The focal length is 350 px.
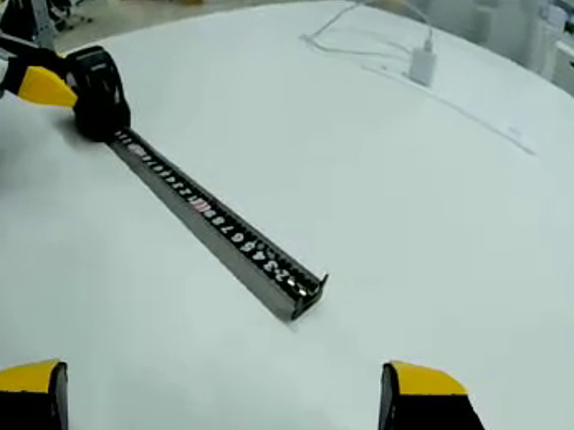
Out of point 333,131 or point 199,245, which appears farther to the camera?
point 333,131

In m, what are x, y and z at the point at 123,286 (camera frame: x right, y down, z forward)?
(-0.096, 0.045, 0.190)

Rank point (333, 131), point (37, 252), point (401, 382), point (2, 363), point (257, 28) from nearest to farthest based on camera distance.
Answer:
point (401, 382)
point (2, 363)
point (37, 252)
point (333, 131)
point (257, 28)

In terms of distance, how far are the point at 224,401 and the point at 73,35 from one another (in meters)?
3.86

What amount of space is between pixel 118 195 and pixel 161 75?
0.25 m

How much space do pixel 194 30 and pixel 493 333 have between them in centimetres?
64.8

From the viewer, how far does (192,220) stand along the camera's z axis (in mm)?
235

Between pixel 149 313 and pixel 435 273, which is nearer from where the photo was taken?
pixel 149 313

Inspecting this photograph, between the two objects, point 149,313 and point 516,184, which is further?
point 516,184

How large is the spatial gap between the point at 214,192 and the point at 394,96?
269 millimetres

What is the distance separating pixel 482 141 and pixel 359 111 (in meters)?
0.15

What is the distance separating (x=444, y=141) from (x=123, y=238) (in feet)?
1.04

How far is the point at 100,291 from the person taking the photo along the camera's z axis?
0.18m

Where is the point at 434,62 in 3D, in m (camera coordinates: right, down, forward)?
(0.224, -0.214, 0.446)

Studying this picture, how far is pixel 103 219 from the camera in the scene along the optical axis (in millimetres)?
228

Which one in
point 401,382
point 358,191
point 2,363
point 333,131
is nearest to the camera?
point 401,382

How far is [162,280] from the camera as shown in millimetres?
198

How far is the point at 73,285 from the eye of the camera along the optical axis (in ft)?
0.60

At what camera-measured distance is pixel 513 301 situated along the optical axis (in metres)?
0.21

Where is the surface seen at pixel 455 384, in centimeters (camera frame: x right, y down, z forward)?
(5.0, 4.8, 8.4)

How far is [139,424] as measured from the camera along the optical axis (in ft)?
0.45

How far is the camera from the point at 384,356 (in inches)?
7.01

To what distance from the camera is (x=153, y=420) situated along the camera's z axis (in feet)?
0.46
